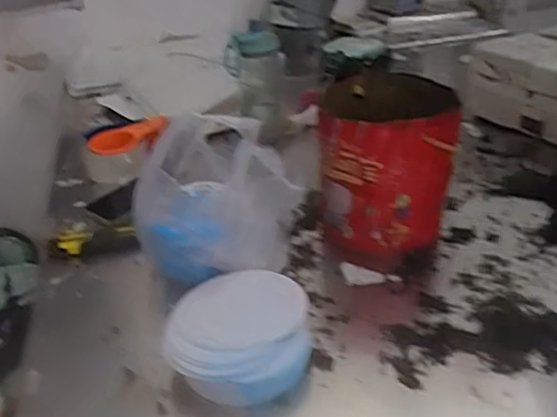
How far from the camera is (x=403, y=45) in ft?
4.588

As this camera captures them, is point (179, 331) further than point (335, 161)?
No

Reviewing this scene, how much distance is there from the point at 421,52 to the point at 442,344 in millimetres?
943

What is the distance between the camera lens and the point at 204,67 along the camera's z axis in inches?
49.75

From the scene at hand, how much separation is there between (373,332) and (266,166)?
0.210m

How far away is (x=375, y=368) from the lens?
1.889 ft

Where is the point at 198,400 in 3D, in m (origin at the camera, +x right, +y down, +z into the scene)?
(-0.077, 0.186, 0.556)

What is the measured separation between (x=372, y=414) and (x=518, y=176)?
19.19 inches

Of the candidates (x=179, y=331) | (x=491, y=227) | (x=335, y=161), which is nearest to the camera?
(x=179, y=331)

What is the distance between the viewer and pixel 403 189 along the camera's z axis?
0.678m

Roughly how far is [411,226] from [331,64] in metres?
0.622

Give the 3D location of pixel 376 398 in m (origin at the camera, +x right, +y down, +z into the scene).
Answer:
(0.092, 0.179, 0.547)

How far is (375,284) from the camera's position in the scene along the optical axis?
27.11 inches

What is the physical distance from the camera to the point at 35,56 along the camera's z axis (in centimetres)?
145.1

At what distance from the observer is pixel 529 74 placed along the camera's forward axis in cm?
93.0

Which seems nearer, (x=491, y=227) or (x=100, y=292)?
(x=100, y=292)

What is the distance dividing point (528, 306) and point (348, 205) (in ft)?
0.751

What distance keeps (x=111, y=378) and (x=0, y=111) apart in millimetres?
1155

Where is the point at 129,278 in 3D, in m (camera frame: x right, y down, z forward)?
(-0.187, 0.088, 0.722)

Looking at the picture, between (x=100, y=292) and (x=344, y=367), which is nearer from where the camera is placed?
(x=344, y=367)

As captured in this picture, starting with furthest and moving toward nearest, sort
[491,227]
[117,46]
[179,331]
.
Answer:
1. [117,46]
2. [491,227]
3. [179,331]

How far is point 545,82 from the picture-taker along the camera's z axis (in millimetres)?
914

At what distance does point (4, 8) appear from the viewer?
56.62 inches
